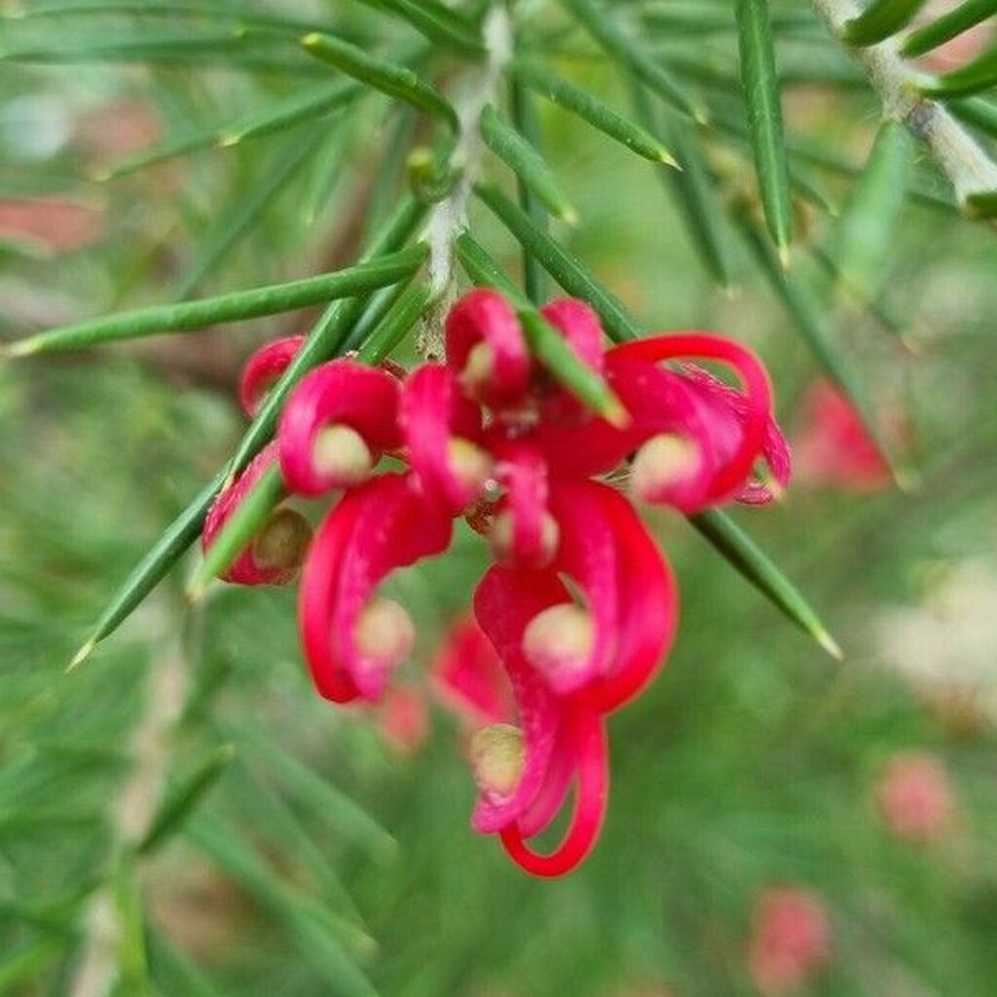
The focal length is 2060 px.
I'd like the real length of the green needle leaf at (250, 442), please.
22 millimeters
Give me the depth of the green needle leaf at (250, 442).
77 millimeters
